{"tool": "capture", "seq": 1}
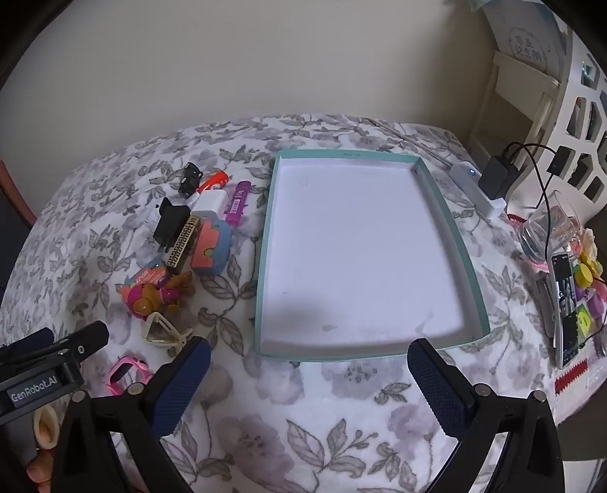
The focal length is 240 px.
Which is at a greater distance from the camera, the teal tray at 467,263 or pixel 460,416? The teal tray at 467,263.
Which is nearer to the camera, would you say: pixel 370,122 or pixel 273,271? Pixel 273,271.
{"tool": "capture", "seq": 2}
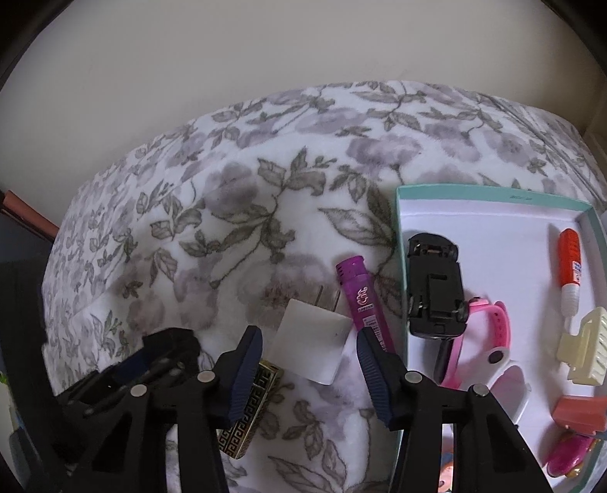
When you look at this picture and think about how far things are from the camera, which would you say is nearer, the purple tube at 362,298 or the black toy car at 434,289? The black toy car.
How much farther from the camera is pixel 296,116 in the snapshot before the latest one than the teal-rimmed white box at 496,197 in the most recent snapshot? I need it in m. 0.354 m.
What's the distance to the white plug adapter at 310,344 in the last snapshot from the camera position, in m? 0.128 m.
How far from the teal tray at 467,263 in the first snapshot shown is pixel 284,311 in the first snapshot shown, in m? 0.211 m.
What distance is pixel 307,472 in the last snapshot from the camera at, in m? 0.108 m.
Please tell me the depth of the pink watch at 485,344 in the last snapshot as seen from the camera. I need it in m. 0.113 m.
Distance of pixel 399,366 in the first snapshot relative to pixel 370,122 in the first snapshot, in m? 0.487 m.
